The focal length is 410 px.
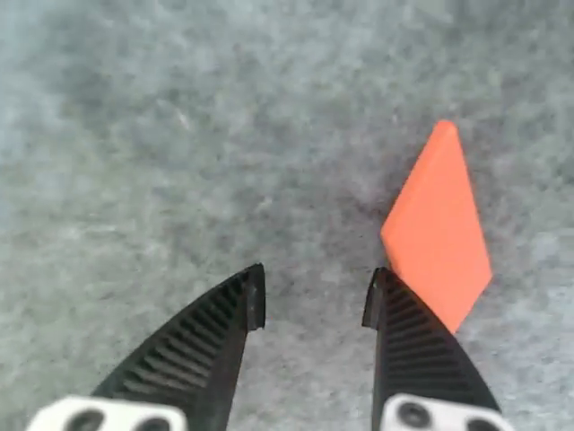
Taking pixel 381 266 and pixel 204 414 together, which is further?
pixel 381 266

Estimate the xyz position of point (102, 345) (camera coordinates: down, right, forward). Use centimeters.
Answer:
(4.4, -5.9, 13.4)

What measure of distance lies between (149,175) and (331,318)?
73 millimetres

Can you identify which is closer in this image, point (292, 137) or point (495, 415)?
point (495, 415)

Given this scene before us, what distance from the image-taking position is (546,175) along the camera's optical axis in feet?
0.39

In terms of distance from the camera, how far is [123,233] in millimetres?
119

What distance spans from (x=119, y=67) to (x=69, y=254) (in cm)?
5.7

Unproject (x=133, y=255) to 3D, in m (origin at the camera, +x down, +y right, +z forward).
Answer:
(0.013, -0.045, 0.122)

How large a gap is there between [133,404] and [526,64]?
0.393 ft

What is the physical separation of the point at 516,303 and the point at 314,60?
10.2cm

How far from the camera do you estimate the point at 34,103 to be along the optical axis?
104 millimetres

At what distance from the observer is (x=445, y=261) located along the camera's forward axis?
12.1 centimetres

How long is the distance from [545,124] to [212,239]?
0.325 ft

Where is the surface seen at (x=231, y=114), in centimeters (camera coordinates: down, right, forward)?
(-2.5, -1.3, 10.8)

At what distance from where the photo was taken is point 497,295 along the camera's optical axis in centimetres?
13.3

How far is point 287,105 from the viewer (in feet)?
0.35

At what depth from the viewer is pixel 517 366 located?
0.14 metres

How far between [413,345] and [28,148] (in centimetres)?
10.9

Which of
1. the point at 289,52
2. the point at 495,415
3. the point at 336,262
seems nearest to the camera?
the point at 495,415

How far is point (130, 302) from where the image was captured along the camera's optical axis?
0.421 ft

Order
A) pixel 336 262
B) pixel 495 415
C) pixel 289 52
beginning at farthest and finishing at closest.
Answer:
pixel 336 262 → pixel 289 52 → pixel 495 415

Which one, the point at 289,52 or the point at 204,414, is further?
the point at 289,52

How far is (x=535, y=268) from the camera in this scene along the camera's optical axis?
0.13 metres
